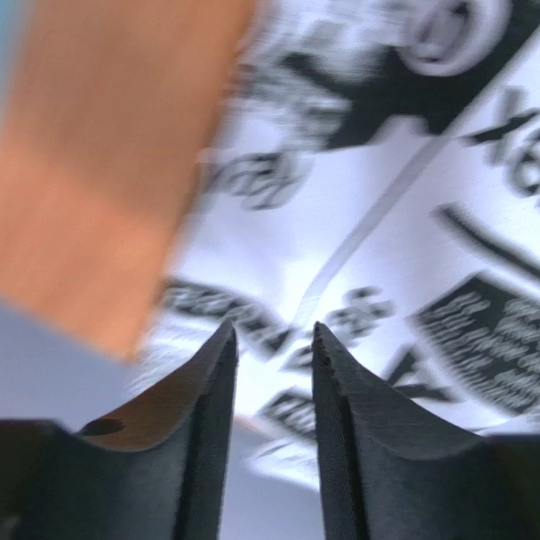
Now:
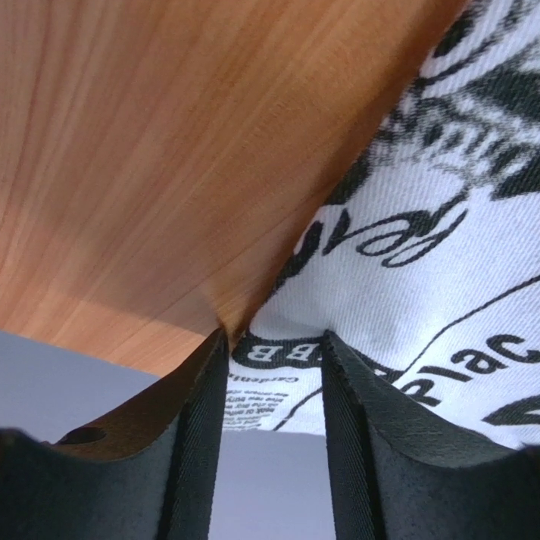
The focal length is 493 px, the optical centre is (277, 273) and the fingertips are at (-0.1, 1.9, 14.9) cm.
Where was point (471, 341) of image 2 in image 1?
[337, 295]
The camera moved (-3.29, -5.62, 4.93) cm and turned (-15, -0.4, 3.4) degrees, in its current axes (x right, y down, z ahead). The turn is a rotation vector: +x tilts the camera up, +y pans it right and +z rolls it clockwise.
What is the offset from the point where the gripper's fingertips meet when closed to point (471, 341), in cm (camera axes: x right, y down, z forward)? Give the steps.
Match in image 1: (337, 295)
Lens distortion: small
With the camera's turn undone = (337, 295) rotated by (15, 0.4, -3.4) degrees = (339, 160)
Parallax in y = 160 - 341 = -181 px
Pixels from centre = 160 - 273 = -113 px
Depth = (focal length * move down - pixels from centre * move ahead) / parallax = (493 * (-5.62) - (-113) * 4.93) / (-181) = (-2770.66 - (-557.09)) / (-181) = -2213.57 / (-181) = 12.2 cm
Right of the camera = (x - centre x) * depth / focal length = (471 - 277) * 12.2 / 493 = 4.8 cm
Down from the camera = (y - centre y) * depth / focal length = (341 - 273) * 12.2 / 493 = 1.7 cm
From the fingertips = (right, down, depth) - fingertips = (4.8, 1.7, 12.2) - (-0.1, 1.9, 14.9) = (4.9, -0.2, -2.7) cm
Between the fingers? no
